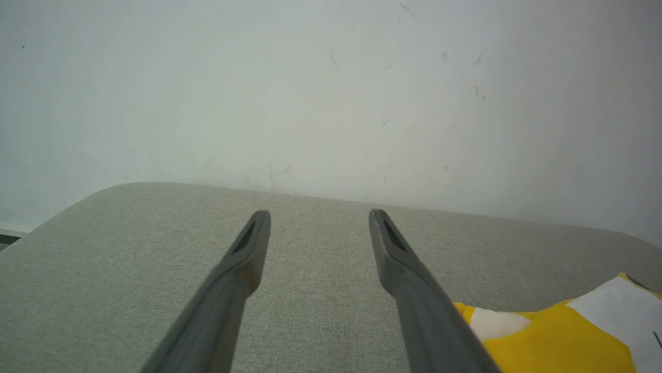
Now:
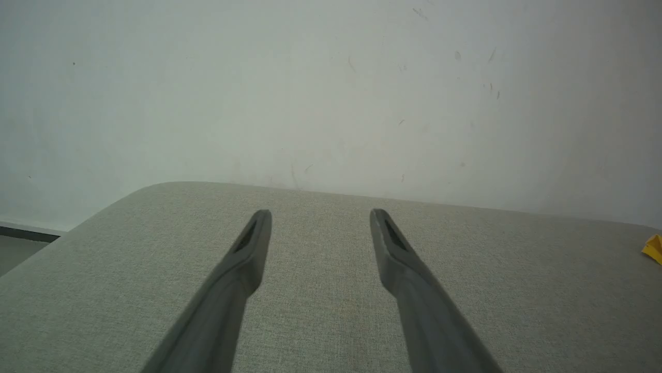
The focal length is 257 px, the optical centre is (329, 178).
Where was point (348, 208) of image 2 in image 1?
[329, 216]
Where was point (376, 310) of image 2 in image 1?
[357, 339]
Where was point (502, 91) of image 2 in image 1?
[487, 95]
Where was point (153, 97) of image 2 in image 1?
[115, 88]
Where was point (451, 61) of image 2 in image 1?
[438, 62]
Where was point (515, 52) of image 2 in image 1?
[502, 55]
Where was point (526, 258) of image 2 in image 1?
[509, 272]
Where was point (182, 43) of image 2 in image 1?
[148, 30]
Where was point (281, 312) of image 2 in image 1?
[252, 345]
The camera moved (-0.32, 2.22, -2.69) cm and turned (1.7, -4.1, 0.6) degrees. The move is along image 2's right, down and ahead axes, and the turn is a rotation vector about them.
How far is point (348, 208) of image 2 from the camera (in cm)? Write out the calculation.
Same point in image 1: (329, 216)
Lens distortion: small
Without the rotation = (329, 216) rotated by (-1.7, 4.1, -0.6) degrees = (348, 224)
Shift in y = 224 − 208 = 16 px
Pixels from centre = 224 − 178 = 46 px
Depth = (focal length × move down − pixels from centre × move ahead) ÷ shift = (257 × 2.22 − 46 × (-2.69)) ÷ 16 = (570.54 − (-123.74)) ÷ 16 = 694.28 ÷ 16 = 43.4 cm
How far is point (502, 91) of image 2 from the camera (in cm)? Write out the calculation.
Same point in image 1: (487, 95)
Lens distortion: small
Without the rotation = (487, 95) rotated by (-1.7, 4.1, -0.6) degrees = (511, 98)
Shift in x = 511 − 502 = 9 px, too small to triangulate
Depth ≈ 50.6 cm
